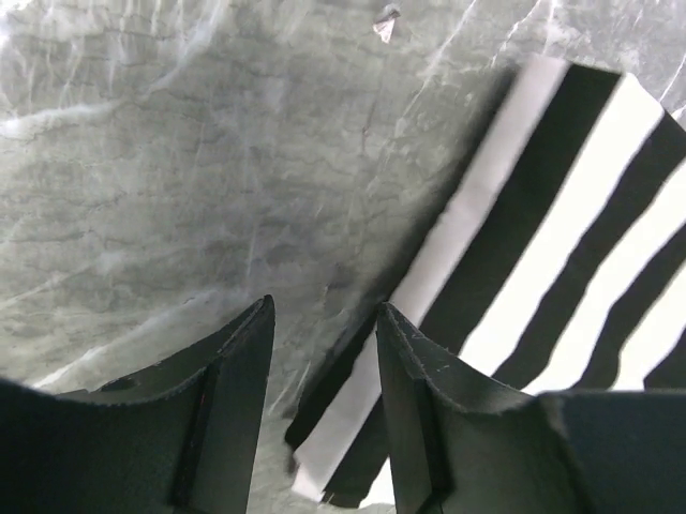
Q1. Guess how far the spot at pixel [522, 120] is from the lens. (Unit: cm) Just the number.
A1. 16.7

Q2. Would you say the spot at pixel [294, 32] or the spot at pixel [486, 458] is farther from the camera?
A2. spot at pixel [294, 32]

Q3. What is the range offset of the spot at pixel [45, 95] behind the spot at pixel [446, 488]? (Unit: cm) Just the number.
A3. 4.6

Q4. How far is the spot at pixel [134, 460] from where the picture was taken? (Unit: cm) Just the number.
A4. 5.6

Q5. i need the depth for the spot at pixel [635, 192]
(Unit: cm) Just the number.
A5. 17.5

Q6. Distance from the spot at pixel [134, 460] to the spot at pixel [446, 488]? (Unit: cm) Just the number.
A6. 4.4

